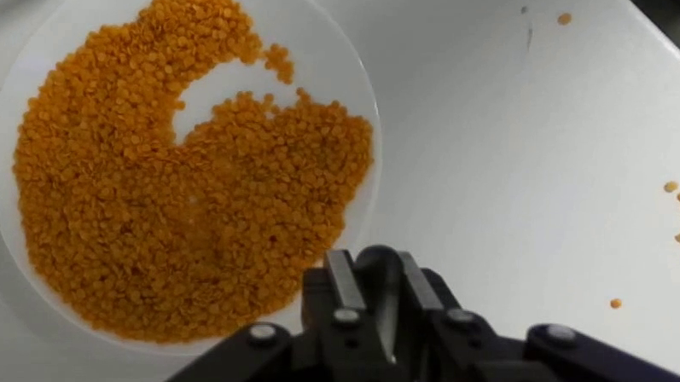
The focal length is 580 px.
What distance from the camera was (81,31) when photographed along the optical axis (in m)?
0.280

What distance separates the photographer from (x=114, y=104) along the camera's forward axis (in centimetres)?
27.3

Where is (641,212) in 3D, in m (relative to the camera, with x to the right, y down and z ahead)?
(0.136, 0.011, 0.291)

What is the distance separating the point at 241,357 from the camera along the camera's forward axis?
10.9cm

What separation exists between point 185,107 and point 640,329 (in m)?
0.235

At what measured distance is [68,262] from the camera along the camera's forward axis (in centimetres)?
26.2

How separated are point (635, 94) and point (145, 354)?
10.34 inches

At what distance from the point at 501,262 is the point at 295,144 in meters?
0.111

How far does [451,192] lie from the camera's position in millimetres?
288

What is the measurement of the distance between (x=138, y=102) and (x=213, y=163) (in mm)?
47

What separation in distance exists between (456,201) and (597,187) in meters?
0.064

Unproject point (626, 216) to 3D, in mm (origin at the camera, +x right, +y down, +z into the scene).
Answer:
(129, 12, 290)

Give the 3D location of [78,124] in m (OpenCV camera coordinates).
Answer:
(-0.130, -0.033, 0.277)

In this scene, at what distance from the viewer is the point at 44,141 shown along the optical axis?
272 millimetres

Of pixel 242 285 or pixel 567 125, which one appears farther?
pixel 567 125

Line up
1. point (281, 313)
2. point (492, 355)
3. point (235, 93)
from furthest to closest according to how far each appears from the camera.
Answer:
point (235, 93), point (281, 313), point (492, 355)

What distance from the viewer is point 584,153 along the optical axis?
29.2 centimetres

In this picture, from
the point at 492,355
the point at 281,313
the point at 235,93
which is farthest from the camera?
the point at 235,93

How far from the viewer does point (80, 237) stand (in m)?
0.263

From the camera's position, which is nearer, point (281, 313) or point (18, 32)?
point (281, 313)

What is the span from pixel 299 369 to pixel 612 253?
21.5cm

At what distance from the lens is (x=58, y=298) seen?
0.850 ft
